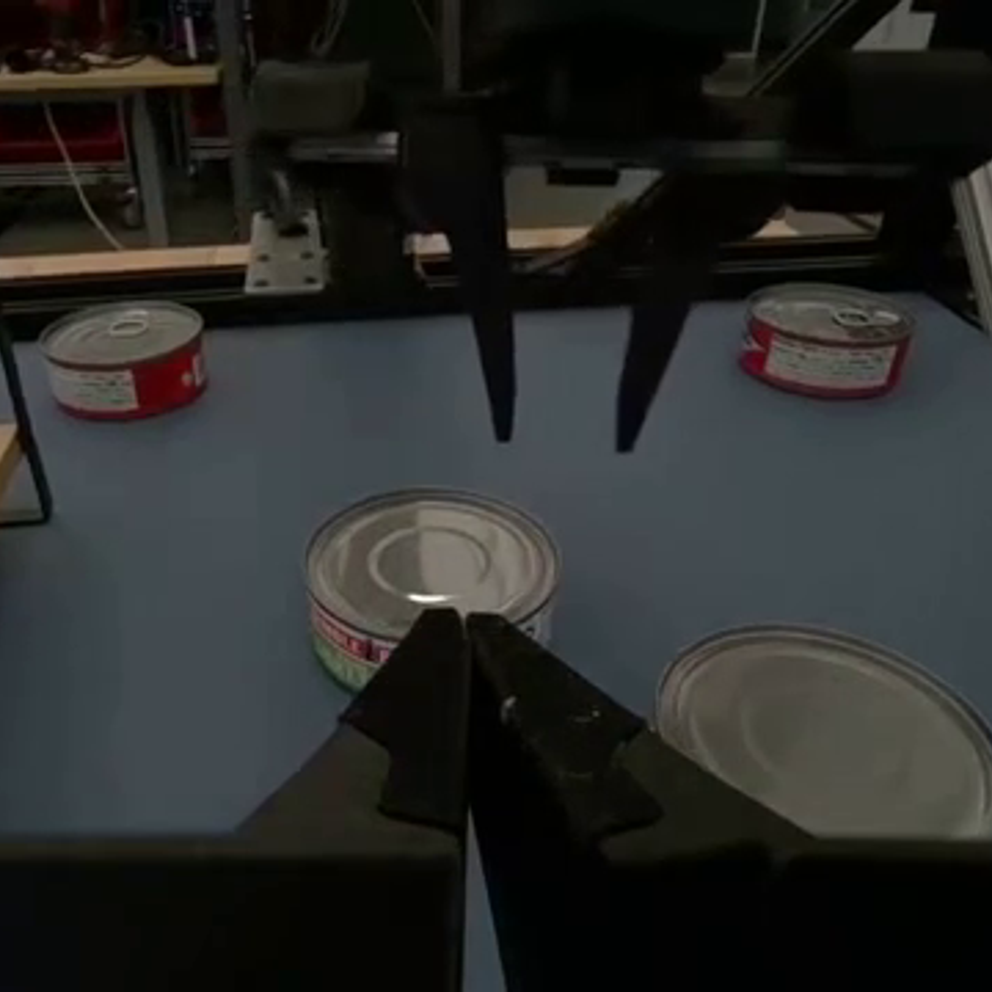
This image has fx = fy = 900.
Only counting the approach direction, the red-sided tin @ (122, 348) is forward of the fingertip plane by three hundred fifty-six millimetres.
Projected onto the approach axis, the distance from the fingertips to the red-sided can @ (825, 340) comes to three hundred fifty-four millimetres.
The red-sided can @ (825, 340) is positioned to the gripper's right.
